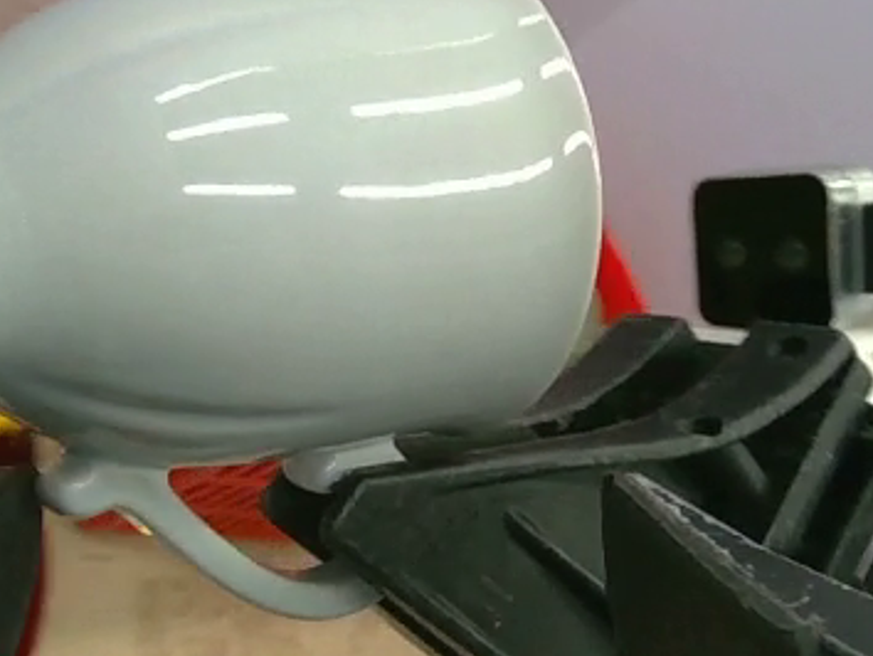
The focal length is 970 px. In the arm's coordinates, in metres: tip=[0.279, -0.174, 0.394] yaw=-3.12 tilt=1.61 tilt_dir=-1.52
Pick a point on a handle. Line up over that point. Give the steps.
Handle: pixel (77, 489)
Going straight down, the gripper lands: below the image
Offset right in the image ≈ -0.030 m
Offset up in the image ≈ -0.005 m, after correcting for the viewing angle (in raw pixels, the point is above the landing spot)
Image right, in the arm's axes = (cos(yaw), sin(yaw)) = (cos(-3.12), sin(-3.12)) = (-1.000, -0.022)
Image up, in the arm's axes = (-sin(yaw), cos(yaw)) = (0.022, -1.000)
Move = offset right × image right + offset up × image up = -0.030 × (-1.000, -0.022) + (-0.005) × (0.022, -1.000) = (0.030, 0.006) m
New position = tip + move = (0.279, -0.174) + (0.030, 0.006) = (0.309, -0.168) m
Length of the move = √(0.030² + 0.006²) = 0.031 m
Lined up before moving (within 0.02 m)? 0.031 ≥ 0.02, so no
